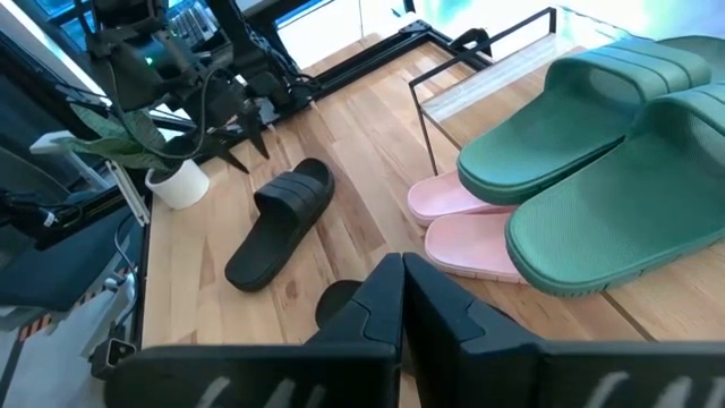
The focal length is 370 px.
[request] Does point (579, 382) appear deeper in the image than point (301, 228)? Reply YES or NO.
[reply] NO
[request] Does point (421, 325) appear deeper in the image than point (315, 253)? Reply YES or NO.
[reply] NO
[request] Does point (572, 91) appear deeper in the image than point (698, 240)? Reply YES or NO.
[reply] YES
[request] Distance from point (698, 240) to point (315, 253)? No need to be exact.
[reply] around 440 millimetres
